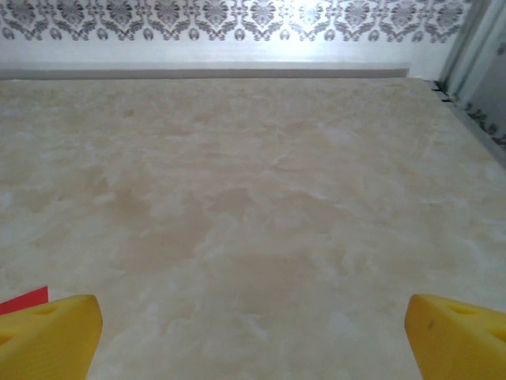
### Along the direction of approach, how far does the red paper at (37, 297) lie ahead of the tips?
approximately 7.9 cm

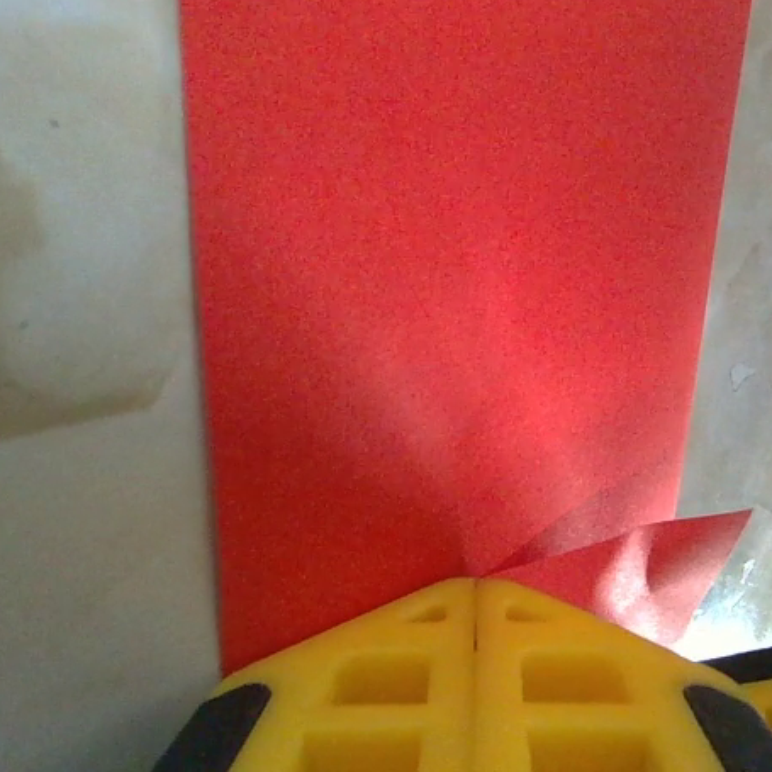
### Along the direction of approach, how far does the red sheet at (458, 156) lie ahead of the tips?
approximately 1.0 cm

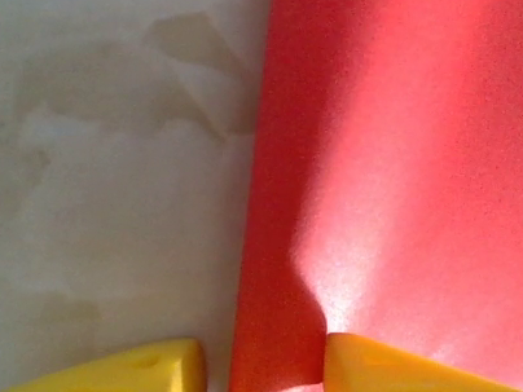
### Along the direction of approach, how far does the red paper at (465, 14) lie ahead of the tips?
approximately 2.5 cm

